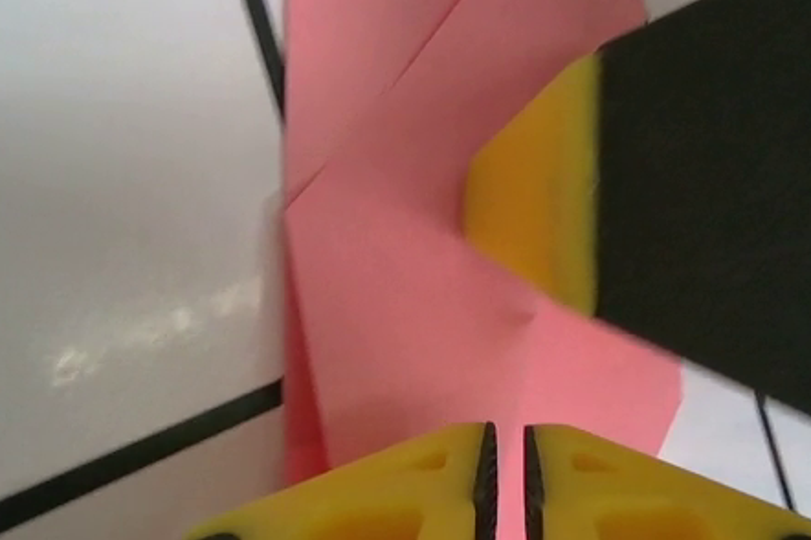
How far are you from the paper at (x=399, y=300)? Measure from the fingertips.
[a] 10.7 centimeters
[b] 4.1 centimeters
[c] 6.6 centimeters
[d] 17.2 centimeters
[b] 4.1 centimeters
